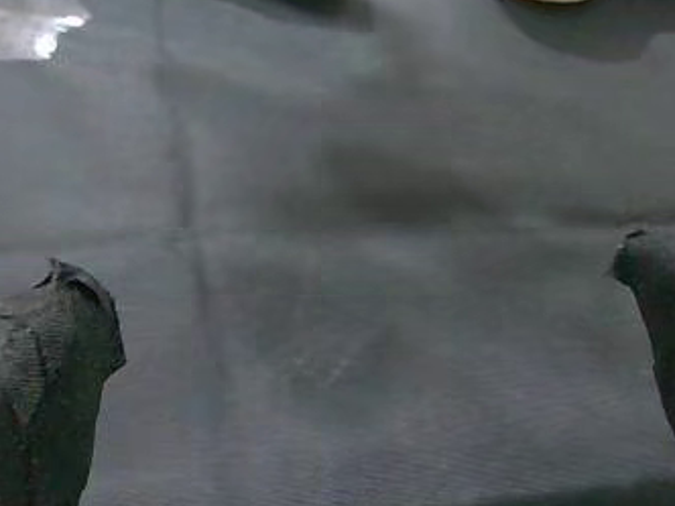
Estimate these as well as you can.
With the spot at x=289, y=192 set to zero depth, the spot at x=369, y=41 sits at 4.2 centimeters.
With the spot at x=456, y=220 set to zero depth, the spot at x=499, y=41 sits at 5.5 centimeters.
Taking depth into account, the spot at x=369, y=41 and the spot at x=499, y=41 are 4.4 centimeters apart.
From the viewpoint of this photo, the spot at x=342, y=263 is 18.9 centimeters away.
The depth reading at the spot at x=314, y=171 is 20.6 centimeters.
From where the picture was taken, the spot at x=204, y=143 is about 20.8 centimeters away.
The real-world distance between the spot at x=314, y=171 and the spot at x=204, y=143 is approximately 2.9 centimeters.
